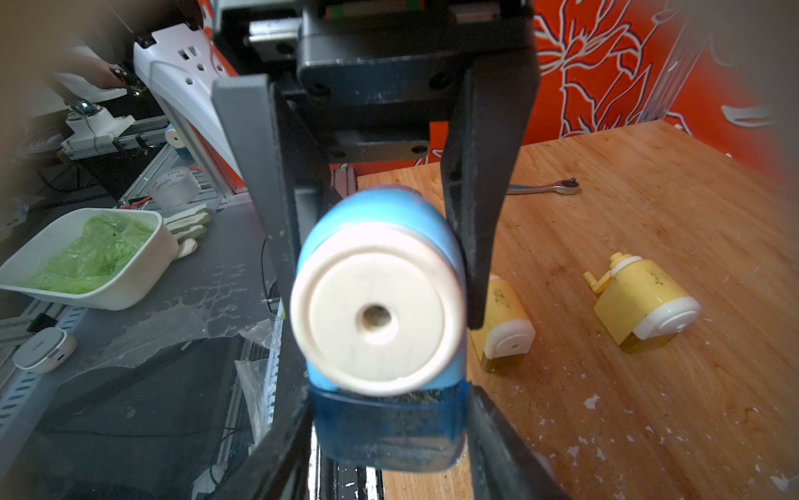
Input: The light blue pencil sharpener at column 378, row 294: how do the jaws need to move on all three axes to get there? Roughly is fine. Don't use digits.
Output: left: zero inches, then up: two inches, then back: zero inches
